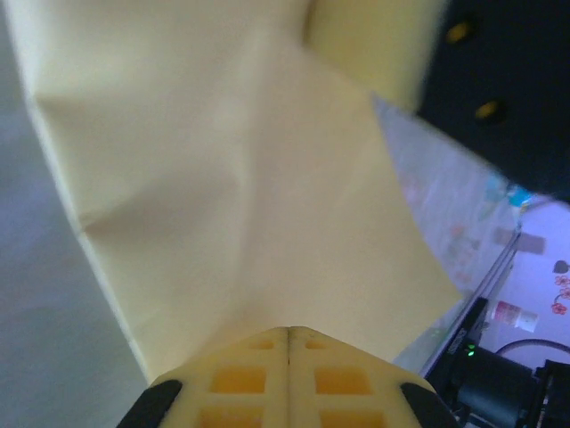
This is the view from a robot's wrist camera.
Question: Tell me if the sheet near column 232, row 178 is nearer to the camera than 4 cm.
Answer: no

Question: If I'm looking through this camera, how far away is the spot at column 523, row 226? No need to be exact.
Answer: That's 56 cm.

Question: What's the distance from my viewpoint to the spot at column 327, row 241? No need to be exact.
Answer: 13 cm from the camera.

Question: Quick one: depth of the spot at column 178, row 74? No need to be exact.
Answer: It's about 7 cm away.

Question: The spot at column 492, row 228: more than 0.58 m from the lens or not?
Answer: no

